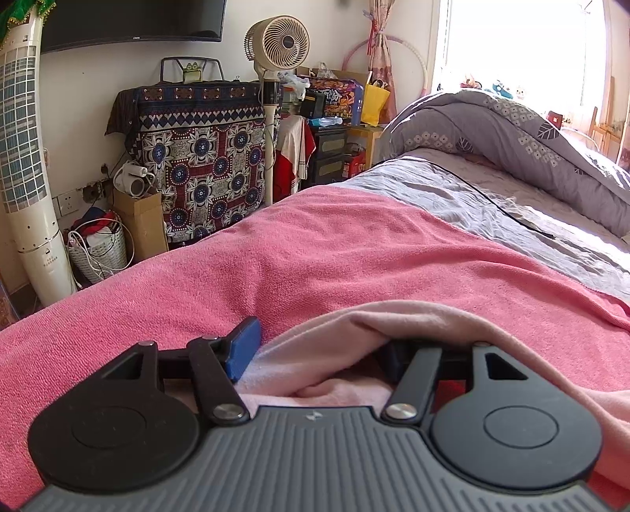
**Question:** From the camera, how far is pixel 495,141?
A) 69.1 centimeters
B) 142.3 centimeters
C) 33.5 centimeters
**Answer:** A) 69.1 centimeters

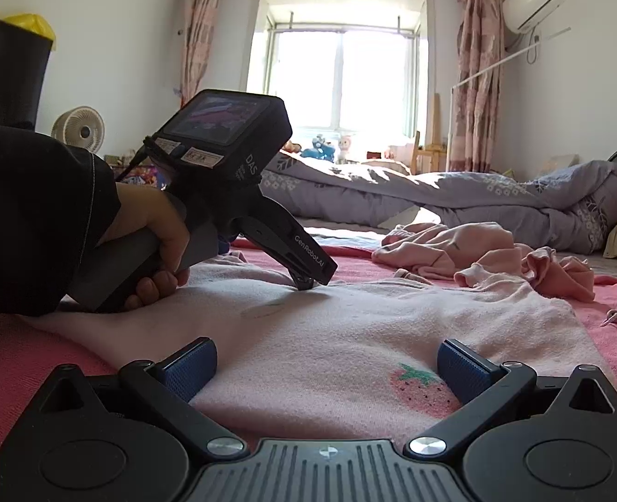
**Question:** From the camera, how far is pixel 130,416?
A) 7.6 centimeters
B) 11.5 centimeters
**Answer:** A) 7.6 centimeters

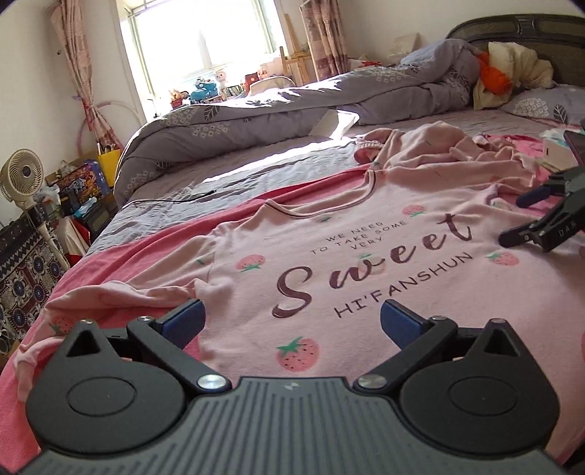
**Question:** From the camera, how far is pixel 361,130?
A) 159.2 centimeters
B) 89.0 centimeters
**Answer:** B) 89.0 centimeters

